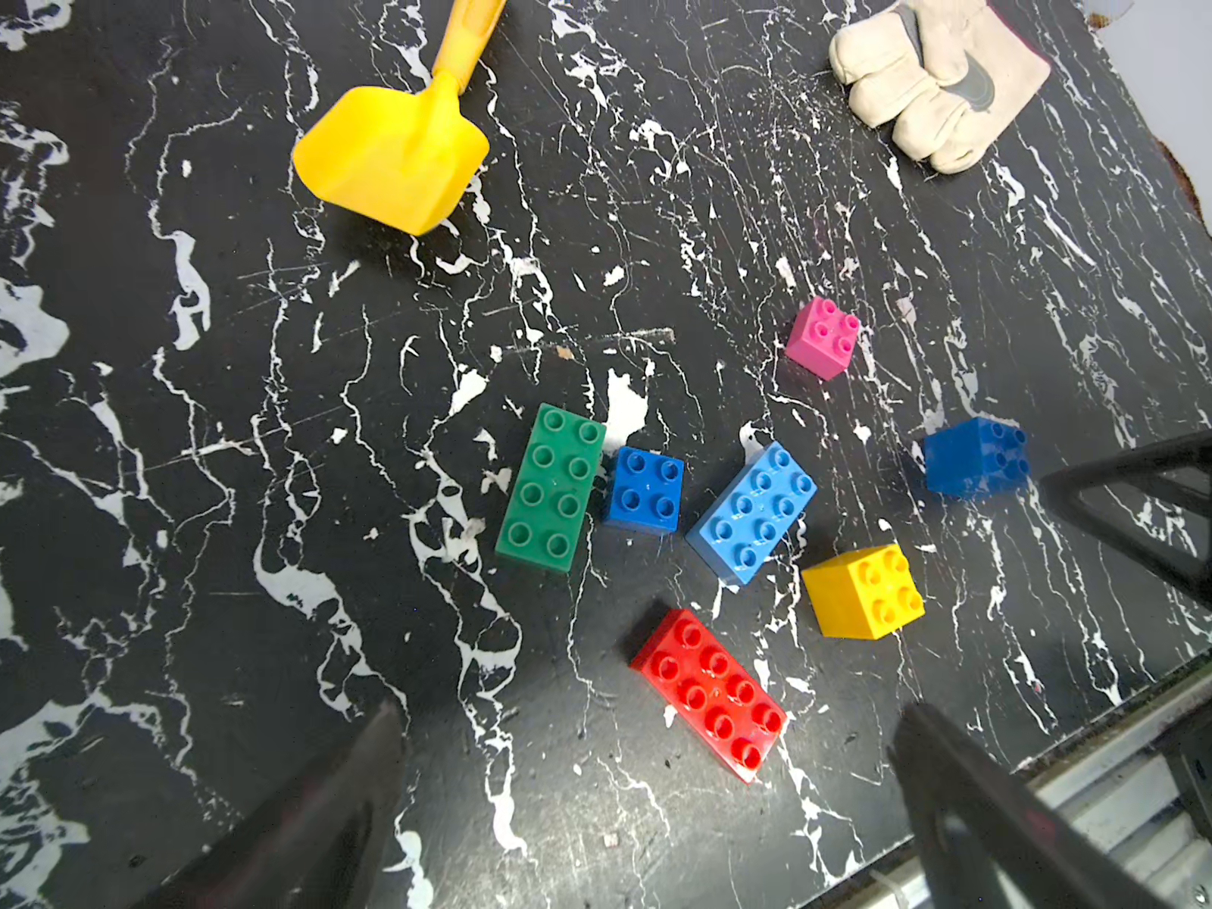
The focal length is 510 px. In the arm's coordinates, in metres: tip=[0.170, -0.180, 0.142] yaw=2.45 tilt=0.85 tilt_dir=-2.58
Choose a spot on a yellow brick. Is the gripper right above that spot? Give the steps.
Yellow brick: pixel (865, 588)
Spot straight below the gripper: (549, 675)
Gap right in the picture ~ 0.132 m
Gap up in the picture ~ 0.033 m
Picture right, in the arm's axes = (cos(yaw), sin(yaw)) = (cos(2.45), sin(2.45)) = (-0.770, 0.638)
Picture up, in the arm's axes = (-sin(yaw), cos(yaw)) = (-0.638, -0.770)
Move = gap right * picture right + gap up * picture up = 0.132 * (-0.770, 0.638) + 0.033 * (-0.638, -0.770) = (-0.123, 0.059) m
New position = tip + move = (0.170, -0.180) + (-0.123, 0.059) = (0.047, -0.121) m
Length of the move = sqrt((-0.123)**2 + 0.059**2) = 0.136 m
Lined up (within 0.02 m)? 0.136 >= 0.02, so no
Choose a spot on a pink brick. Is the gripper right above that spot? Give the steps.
Pink brick: pixel (823, 335)
Spot straight below the gripper: (549, 675)
Gap right in the picture ~ 0.137 m
Gap up in the picture ~ 0.163 m
Picture right, in the arm's axes = (cos(yaw), sin(yaw)) = (cos(2.45), sin(2.45)) = (-0.770, 0.638)
Picture up, in the arm's axes = (-sin(yaw), cos(yaw)) = (-0.638, -0.770)
Move = gap right * picture right + gap up * picture up = 0.137 * (-0.770, 0.638) + 0.163 * (-0.638, -0.770) = (-0.209, -0.038) m
New position = tip + move = (0.170, -0.180) + (-0.209, -0.038) = (-0.039, -0.218) m
Length of the move = sqrt((-0.209)**2 + (-0.038)**2) = 0.212 m
Lined up (within 0.02 m)? 0.212 >= 0.02, so no
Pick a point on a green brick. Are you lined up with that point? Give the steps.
Green brick: pixel (553, 488)
Spot straight below the gripper: (549, 675)
Gap right in the picture ~ -0.006 m
Gap up in the picture ~ 0.070 m
Picture right, in the arm's axes = (cos(yaw), sin(yaw)) = (cos(2.45), sin(2.45)) = (-0.770, 0.638)
Picture up, in the arm's axes = (-sin(yaw), cos(yaw)) = (-0.638, -0.770)
Move = gap right * picture right + gap up * picture up = -0.006 * (-0.770, 0.638) + 0.070 * (-0.638, -0.770) = (-0.040, -0.058) m
New position = tip + move = (0.170, -0.180) + (-0.040, -0.058) = (0.130, -0.238) m
Length of the move = sqrt((-0.040)**2 + (-0.058)**2) = 0.070 m
Lined up (within 0.02 m)? 0.070 >= 0.02, so no
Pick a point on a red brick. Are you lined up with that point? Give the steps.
Red brick: pixel (709, 692)
Spot straight below the gripper: (549, 675)
Gap right in the picture ~ 0.063 m
Gap up in the picture ~ -0.006 m
Picture right, in the arm's axes = (cos(yaw), sin(yaw)) = (cos(2.45), sin(2.45)) = (-0.770, 0.638)
Picture up, in the arm's axes = (-sin(yaw), cos(yaw)) = (-0.638, -0.770)
Move = gap right * picture right + gap up * picture up = 0.063 * (-0.770, 0.638) + (-0.006) * (-0.638, -0.770) = (-0.045, 0.045) m
New position = tip + move = (0.170, -0.180) + (-0.045, 0.045) = (0.125, -0.135) m
Length of the move = sqrt((-0.045)**2 + 0.045**2) = 0.064 m
Lined up (within 0.02 m)? 0.064 >= 0.02, so no
